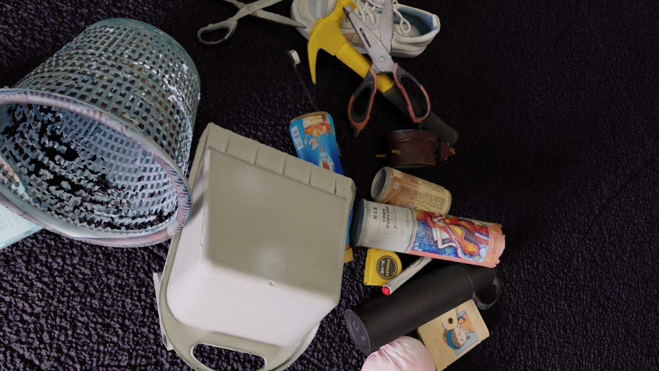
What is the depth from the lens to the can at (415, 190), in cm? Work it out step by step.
Opposite edges: (372, 182), (451, 198)
Actual size across the line of sight ~ 12.7 cm
Apparent size = sqrt((451 - 372)**2 + (198 - 182)**2) = 81 px
Focal length ~ 470 px
Distance from the camera = focal length * actual size / apparent size = 470 * 12.7 / 81 = 73.7 cm
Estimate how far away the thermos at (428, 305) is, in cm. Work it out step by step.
Opposite edges: (348, 331), (496, 274)
Actual size across the line of sight ~ 23.8 cm
Apparent size = sqrt((496 - 348)**2 + (331 - 274)**2) = 159 px
Distance from the camera = focal length * actual size / apparent size = 470 * 23.8 / 159 = 70.4 cm
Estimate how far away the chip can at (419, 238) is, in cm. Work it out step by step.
Opposite edges: (354, 221), (504, 246)
Actual size across the line of sight ~ 22.8 cm
Apparent size = sqrt((504 - 354)**2 + (246 - 221)**2) = 152 px
Distance from the camera = focal length * actual size / apparent size = 470 * 22.8 / 152 = 70.5 cm
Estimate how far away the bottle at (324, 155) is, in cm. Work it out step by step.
Opposite edges: (308, 113), (345, 262)
Actual size across the line of sight ~ 22.4 cm
Apparent size = sqrt((345 - 308)**2 + (262 - 113)**2) = 154 px
Distance from the camera = focal length * actual size / apparent size = 470 * 22.4 / 154 = 68.4 cm
